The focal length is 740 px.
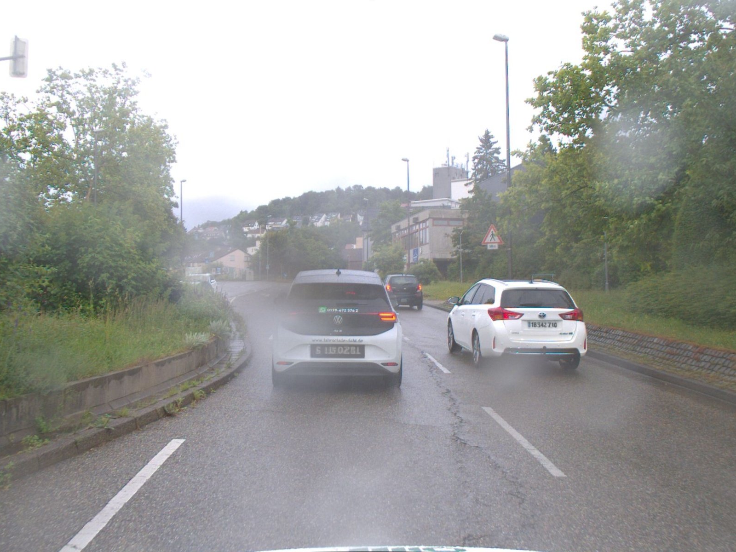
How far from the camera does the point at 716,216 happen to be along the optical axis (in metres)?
16.6

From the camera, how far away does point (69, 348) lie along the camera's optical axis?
27.0 ft

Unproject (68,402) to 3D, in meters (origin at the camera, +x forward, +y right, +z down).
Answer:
(6.75, -2.71, 1.09)

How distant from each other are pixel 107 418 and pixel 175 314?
5.54m

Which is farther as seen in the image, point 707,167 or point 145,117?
point 145,117

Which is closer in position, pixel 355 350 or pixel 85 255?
pixel 355 350

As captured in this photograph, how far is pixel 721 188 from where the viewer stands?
45.1ft

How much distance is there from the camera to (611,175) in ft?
80.3

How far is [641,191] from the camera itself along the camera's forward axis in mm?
20466

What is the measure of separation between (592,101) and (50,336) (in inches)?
684

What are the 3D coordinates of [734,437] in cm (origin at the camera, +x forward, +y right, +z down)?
(729, 360, 151)

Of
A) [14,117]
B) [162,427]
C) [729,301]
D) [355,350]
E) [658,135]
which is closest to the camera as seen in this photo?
[162,427]

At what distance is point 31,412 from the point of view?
6219 millimetres

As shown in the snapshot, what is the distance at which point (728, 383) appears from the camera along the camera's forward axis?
32.5 feet

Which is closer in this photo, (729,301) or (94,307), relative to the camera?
(94,307)

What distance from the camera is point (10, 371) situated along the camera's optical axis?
6.12 metres

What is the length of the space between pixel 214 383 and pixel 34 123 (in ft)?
161

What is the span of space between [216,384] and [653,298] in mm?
11328

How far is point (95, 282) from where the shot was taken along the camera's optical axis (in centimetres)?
1217

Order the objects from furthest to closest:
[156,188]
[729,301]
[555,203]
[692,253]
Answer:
[156,188] → [555,203] → [692,253] → [729,301]

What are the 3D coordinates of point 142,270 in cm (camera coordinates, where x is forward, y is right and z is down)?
(1271, -385, -9)

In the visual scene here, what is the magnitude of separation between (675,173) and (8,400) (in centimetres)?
1783

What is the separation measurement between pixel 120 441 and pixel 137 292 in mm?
6098
